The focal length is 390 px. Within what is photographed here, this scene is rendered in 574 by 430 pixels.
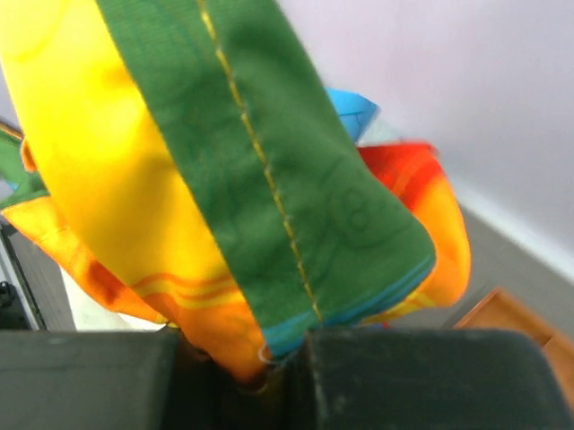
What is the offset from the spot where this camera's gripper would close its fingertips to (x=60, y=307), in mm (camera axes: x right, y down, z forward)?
(-404, 151, 533)

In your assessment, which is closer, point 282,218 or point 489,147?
point 282,218

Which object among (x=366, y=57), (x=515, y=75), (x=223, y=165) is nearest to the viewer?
(x=223, y=165)

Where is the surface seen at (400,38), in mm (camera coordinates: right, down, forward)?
(177, -276, 620)

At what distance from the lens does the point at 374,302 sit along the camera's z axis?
69 millimetres

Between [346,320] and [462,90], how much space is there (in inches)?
24.10

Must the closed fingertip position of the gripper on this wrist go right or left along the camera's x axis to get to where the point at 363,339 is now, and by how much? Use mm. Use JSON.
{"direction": "right", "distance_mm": 19}

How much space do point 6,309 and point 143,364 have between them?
0.80 m

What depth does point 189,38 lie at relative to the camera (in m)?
0.06

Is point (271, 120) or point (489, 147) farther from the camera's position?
point (489, 147)

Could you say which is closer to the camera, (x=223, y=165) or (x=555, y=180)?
(x=223, y=165)

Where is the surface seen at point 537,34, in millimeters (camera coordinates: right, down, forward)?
(290, -209, 466)

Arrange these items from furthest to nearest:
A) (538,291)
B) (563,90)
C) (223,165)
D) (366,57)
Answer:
(366,57) > (538,291) > (563,90) > (223,165)

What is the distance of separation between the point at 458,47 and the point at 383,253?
0.58 m

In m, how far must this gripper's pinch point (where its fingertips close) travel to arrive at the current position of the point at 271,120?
0.09

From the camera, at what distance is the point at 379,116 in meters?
0.77

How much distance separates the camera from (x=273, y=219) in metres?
0.06

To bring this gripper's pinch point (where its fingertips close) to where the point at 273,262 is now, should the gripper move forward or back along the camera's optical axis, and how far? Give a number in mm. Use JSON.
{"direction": "back", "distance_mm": 84}

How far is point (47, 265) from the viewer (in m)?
0.73

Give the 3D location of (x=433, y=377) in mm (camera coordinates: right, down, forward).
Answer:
(12, 13, 32)

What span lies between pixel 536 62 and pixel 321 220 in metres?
0.55

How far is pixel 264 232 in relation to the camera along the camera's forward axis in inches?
2.49

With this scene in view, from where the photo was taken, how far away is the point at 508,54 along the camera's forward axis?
0.51 metres

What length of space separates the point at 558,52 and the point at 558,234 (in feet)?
0.93

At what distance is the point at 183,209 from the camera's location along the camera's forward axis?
0.06 metres

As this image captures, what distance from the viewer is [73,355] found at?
0.03 metres

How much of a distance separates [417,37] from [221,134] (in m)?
0.63
